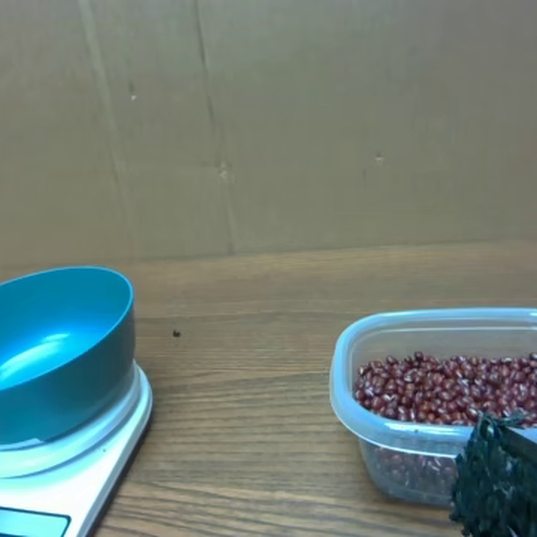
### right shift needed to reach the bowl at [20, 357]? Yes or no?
no

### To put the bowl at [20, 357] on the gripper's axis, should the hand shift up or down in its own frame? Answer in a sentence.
For pointing at the bowl at [20, 357], the required vertical shift in the tool frame is down.

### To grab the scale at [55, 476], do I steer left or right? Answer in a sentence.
From the hand's current position, the scale at [55, 476] is to the left.

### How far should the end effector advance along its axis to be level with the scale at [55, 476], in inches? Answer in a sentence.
The scale at [55, 476] lies ahead of the gripper tips, along the gripper axis, by 6.1 inches.

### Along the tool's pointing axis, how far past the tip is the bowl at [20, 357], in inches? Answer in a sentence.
The along-axis distance from the fingertips to the bowl at [20, 357] works out to 10.5 inches.

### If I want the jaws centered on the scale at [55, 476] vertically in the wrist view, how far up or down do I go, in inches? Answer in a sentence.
According to the wrist camera, the scale at [55, 476] sits relative to the claw's center line at 7.2 inches down.

